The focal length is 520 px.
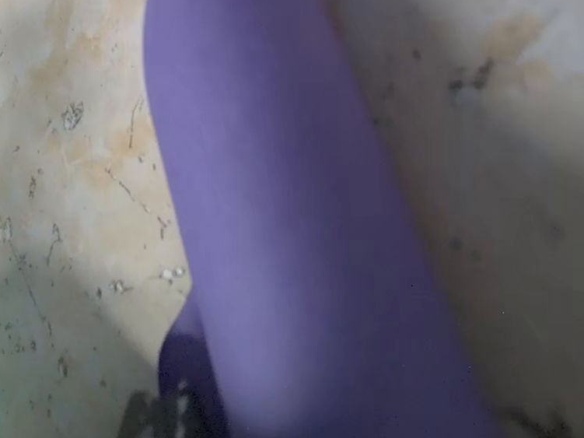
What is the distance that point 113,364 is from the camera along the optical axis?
152mm

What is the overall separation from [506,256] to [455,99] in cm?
2.0

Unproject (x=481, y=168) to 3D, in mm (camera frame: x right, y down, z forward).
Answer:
(24, -7, 80)

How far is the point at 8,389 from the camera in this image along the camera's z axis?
0.217 meters

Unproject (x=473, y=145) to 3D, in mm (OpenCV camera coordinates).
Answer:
(23, -10, 79)

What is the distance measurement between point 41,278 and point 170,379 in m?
0.107

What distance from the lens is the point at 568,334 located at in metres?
0.078

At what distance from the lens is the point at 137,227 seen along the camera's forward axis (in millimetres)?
134

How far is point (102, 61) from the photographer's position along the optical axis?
5.22 inches

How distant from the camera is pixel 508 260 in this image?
80mm

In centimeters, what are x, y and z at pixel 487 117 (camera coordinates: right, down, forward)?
(2.5, -1.3, 7.8)

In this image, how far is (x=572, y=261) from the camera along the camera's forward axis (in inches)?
2.99

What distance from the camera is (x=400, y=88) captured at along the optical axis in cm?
8.4

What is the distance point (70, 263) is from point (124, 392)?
0.041 metres

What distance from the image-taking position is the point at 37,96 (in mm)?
161

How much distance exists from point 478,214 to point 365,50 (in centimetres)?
2.7
